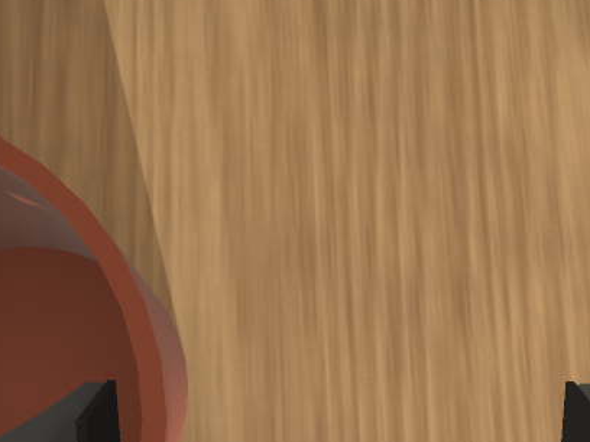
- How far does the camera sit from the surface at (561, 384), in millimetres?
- The depth is 204 mm.
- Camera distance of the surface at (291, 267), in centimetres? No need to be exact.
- Roughly 20 cm.
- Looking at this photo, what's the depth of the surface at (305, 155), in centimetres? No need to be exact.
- The surface at (305, 155) sits about 21 cm away.
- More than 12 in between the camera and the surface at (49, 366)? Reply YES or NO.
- NO
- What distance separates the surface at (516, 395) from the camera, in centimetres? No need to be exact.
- Estimated at 20 cm.
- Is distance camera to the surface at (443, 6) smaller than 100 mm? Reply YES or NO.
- NO
